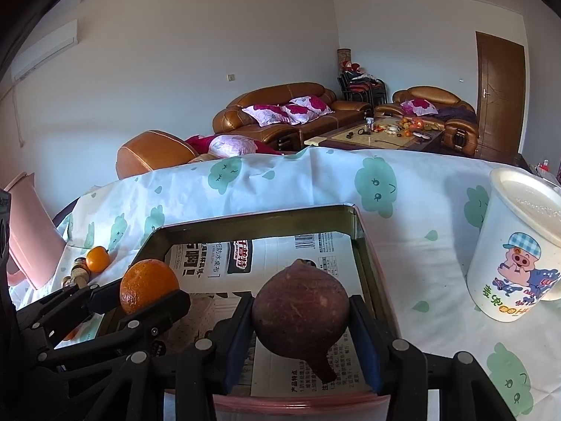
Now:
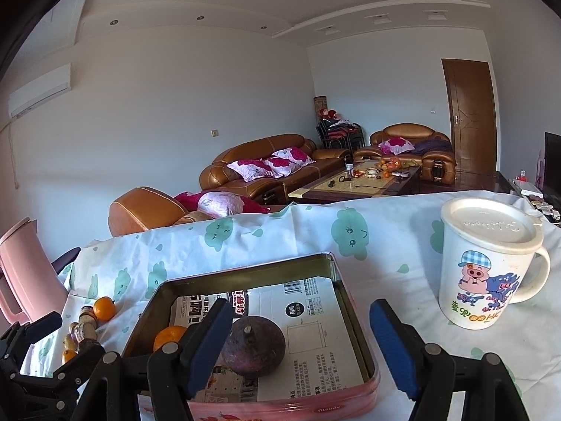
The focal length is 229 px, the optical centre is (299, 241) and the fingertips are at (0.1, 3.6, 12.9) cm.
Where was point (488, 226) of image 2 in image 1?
[538, 208]
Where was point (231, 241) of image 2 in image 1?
[238, 183]
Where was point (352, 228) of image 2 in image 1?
[379, 180]
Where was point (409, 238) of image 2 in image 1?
[442, 202]
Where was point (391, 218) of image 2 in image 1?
[424, 175]
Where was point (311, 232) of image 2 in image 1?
[332, 179]
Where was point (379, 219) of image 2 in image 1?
[410, 174]
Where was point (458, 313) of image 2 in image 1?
[488, 300]
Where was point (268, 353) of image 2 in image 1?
[271, 325]
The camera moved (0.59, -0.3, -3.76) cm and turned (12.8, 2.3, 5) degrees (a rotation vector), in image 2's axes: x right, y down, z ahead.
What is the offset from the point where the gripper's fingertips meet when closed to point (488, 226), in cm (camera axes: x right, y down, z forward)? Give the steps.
Same point in image 1: (538, 208)
Lens distortion: too large to triangulate
Depth by eye ≈ 13.8 cm
Right of the camera ≈ 15.3 cm
Down from the camera ≈ -1.3 cm
From the fingertips = (right, down, depth) - fingertips = (15.3, -1.3, 13.8) - (0.1, 3.6, 12.9) = (15.2, -4.9, 0.9) cm
Between the fingers? no
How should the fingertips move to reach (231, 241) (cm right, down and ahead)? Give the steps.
Same point in image 1: (238, 183)
Lens distortion: small
Corrected for the turn = (238, 183) rotated by (-12.8, -2.3, -5) degrees = (227, 241)
Parallax in x = 227 - 231 = -4 px, too small to triangulate
Depth by eye ≈ 28.9 cm
Right of the camera ≈ -8.9 cm
Down from the camera ≈ 0.0 cm
From the fingertips = (right, down, depth) - fingertips = (-8.9, 0.0, 28.9) - (0.1, 3.6, 12.9) = (-9.0, -3.6, 16.0) cm
Between the fingers? no
